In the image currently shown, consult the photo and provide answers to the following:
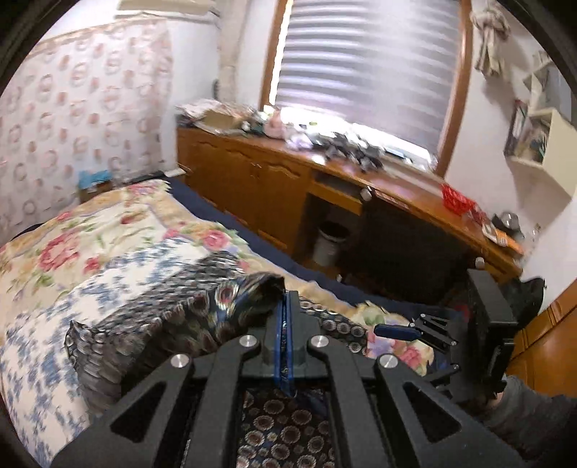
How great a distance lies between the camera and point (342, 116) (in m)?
1.424

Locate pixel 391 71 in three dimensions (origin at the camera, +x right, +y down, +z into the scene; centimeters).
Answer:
(72.3, -116.3, 107.2)

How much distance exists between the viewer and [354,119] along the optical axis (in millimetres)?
1384

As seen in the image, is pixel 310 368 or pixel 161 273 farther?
pixel 161 273

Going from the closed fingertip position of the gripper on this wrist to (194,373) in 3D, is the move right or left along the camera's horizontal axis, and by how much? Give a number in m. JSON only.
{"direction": "left", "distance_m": 0.032}

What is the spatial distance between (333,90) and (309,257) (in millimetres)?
1311

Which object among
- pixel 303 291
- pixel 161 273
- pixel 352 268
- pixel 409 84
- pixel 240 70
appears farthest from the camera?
pixel 240 70

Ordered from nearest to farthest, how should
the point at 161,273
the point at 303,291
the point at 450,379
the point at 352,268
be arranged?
the point at 450,379 < the point at 161,273 < the point at 303,291 < the point at 352,268

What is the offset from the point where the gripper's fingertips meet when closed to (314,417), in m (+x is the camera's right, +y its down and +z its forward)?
(0.033, 0.174, 0.067)

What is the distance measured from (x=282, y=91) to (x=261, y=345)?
6.496 ft

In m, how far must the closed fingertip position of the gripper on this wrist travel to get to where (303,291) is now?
0.610

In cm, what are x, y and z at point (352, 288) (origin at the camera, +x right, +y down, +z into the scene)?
(24.6, 18.0, 78.8)

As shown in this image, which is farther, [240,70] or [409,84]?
[240,70]

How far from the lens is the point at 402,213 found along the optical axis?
614mm

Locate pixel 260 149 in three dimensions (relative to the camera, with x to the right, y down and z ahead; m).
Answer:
(-0.168, -0.585, 1.352)

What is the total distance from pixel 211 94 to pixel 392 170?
76.45 inches

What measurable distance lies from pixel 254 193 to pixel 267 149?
1.133ft

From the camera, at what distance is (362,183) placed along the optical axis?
1.061 meters

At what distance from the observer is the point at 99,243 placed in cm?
73.0

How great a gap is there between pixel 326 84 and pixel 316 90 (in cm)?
9.7

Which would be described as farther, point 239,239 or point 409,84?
point 409,84

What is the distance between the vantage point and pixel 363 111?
132.1cm

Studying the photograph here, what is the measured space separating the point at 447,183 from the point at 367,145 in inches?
24.64

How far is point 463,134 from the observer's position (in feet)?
3.247

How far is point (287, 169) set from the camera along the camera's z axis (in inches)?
50.93

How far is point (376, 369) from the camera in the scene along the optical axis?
2.58 inches

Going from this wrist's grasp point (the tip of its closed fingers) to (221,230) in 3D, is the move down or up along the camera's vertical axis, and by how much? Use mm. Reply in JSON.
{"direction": "up", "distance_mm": 75}
